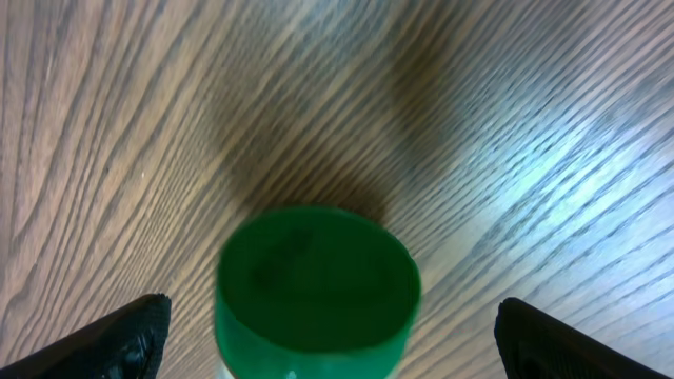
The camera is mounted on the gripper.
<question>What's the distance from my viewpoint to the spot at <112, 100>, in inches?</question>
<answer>Approximately 5.3 inches.</answer>
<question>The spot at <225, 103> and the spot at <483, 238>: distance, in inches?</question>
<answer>Approximately 4.4 inches.</answer>
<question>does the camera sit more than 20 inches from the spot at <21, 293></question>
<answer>No.</answer>
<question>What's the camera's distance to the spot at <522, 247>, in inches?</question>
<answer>Approximately 5.3 inches.</answer>
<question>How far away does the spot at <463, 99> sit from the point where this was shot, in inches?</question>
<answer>Approximately 4.4 inches.</answer>
